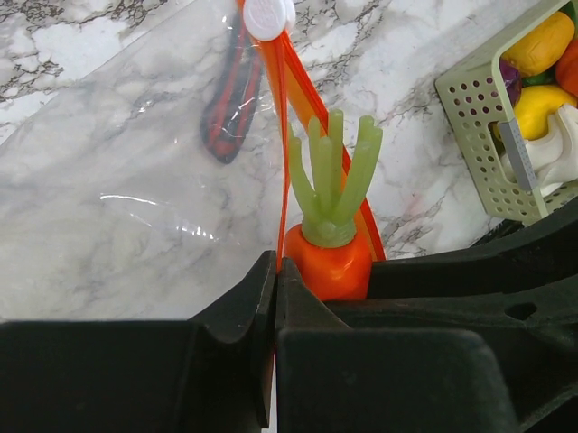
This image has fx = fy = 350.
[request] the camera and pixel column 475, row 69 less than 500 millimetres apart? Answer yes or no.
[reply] Yes
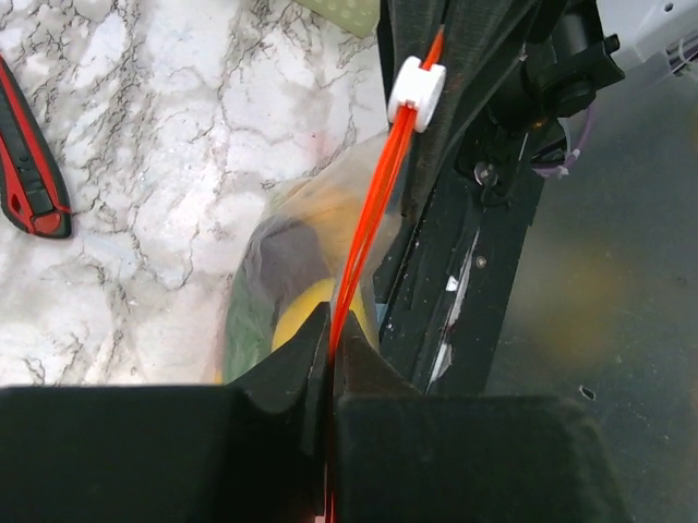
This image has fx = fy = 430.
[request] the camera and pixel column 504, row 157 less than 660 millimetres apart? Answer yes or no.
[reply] Yes
